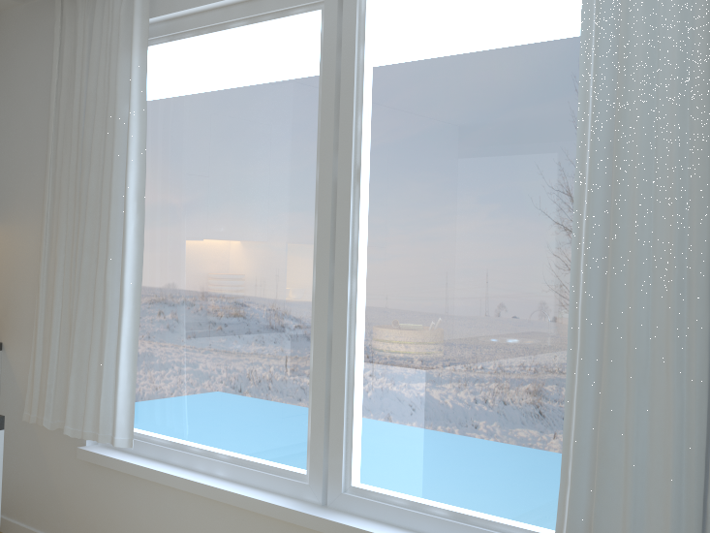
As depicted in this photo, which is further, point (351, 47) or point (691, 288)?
point (351, 47)

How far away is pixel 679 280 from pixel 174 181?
2.22 metres

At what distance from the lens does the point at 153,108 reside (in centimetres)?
379

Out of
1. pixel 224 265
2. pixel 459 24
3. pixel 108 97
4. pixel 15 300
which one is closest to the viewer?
pixel 459 24

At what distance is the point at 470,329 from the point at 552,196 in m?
0.50

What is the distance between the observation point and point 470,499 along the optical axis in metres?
2.80

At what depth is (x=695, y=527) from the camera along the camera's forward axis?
2.17 metres

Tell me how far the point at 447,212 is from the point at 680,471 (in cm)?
108

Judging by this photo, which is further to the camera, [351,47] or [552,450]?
[351,47]

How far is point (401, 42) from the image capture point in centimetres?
298

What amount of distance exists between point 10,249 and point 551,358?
293 centimetres

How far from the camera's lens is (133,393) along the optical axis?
363 centimetres

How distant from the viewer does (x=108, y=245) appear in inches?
144

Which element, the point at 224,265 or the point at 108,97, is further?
the point at 108,97

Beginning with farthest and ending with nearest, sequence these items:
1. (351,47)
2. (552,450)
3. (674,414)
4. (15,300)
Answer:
(15,300)
(351,47)
(552,450)
(674,414)

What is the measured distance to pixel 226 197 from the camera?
3.50 meters

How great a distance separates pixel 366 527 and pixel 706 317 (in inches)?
52.2

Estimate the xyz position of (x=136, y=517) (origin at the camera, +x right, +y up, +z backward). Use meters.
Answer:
(-0.94, -1.07, -3.67)

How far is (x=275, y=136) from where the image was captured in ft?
10.9

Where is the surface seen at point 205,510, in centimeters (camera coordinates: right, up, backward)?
(-59, -96, -341)

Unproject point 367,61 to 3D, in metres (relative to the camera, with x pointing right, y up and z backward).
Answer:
(0.04, 0.74, -3.07)

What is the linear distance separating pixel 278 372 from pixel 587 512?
1330 millimetres

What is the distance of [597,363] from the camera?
7.86 feet
